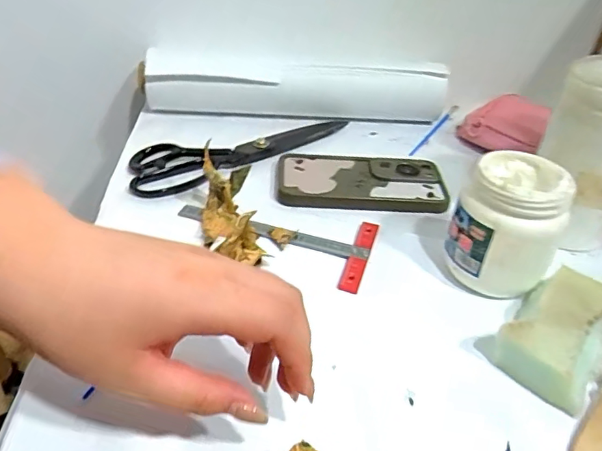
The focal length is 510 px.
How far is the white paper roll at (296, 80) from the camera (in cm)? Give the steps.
Opposite edges: (143, 76), (447, 94)
Actual span across the line of sight ≈ 36.0 cm
Span in pixels = √((447 − 143)² + (94 − 76)²) = 305 px
Depth = focal length × actual span ÷ span in pixels = 510 × 36.0 ÷ 305 = 60.2 cm
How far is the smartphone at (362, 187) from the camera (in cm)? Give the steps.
Opposite edges: (274, 180), (446, 187)
Actual span across the line of sight ≈ 16.8 cm
Span in pixels = √((446 − 274)² + (187 − 180)²) = 172 px
Depth = focal length × actual span ÷ span in pixels = 510 × 16.8 ÷ 172 = 49.8 cm
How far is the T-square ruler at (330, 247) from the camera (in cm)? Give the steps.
Opposite edges: (183, 207), (366, 267)
Actual span across the line of sight ≈ 16.3 cm
Span in pixels = √((366 − 183)² + (267 − 207)²) = 193 px
Depth = focal length × actual span ÷ span in pixels = 510 × 16.3 ÷ 193 = 43.1 cm
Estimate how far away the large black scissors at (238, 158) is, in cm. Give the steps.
Opposite edges: (128, 168), (347, 124)
Actual span across the line of sight ≈ 22.8 cm
Span in pixels = √((347 − 128)² + (168 − 124)²) = 223 px
Depth = focal length × actual span ÷ span in pixels = 510 × 22.8 ÷ 223 = 52.1 cm
